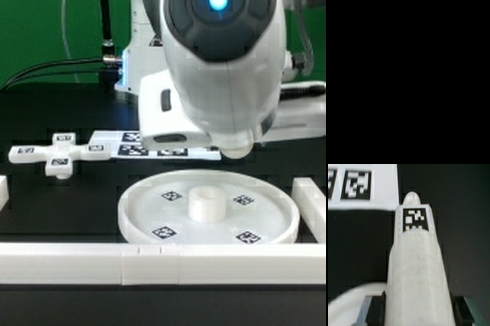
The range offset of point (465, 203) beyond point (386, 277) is 2.9 inches.
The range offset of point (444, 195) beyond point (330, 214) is 2.1 inches.
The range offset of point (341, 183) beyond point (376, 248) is 1.2 inches.
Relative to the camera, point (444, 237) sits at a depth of 7.7 inches.
